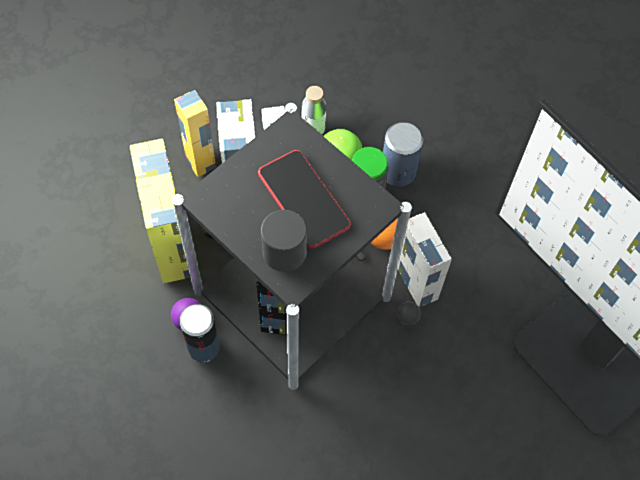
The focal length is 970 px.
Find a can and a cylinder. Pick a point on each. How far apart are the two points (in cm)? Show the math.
Can: pixel (402, 153), depth ≈ 166.6 cm
Cylinder: pixel (284, 240), depth ≈ 127.0 cm
Difference in the image plane ≈ 24.1 cm
Depth difference = 166.6 - 127.0 = 39.6 cm
Distance = sqrt(difference in the image plane^2 + depth difference^2) = sqrt(24.1^2 + 39.6^2) = 46.4 cm
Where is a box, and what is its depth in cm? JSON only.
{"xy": [159, 208], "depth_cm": 150.3}
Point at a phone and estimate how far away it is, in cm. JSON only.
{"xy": [305, 197], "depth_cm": 136.9}
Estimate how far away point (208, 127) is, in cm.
165.5
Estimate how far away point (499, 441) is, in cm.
156.9
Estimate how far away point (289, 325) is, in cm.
133.8
